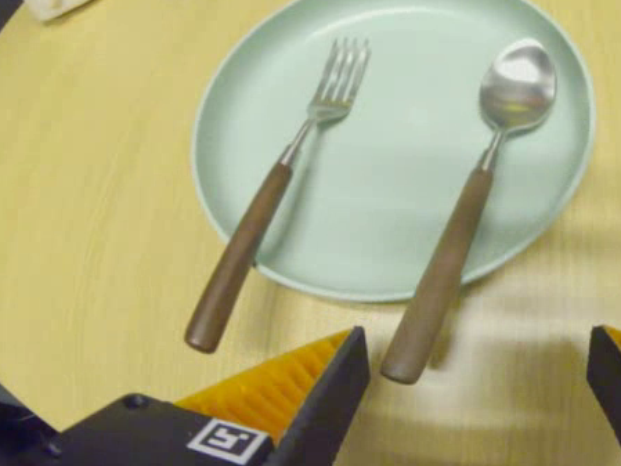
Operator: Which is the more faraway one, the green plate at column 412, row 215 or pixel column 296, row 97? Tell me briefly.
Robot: Pixel column 296, row 97 is the more distant one.
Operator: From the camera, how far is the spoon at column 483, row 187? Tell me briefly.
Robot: The depth is 0.180 m.
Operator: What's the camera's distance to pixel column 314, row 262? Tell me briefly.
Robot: 0.210 m, roughly.
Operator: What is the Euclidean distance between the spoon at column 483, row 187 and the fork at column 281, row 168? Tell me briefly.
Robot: Best guess: 0.094 m.
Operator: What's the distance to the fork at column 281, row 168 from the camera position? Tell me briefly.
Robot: Roughly 0.211 m from the viewpoint.
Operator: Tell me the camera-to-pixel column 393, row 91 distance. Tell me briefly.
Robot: Pixel column 393, row 91 sits about 0.228 m away.
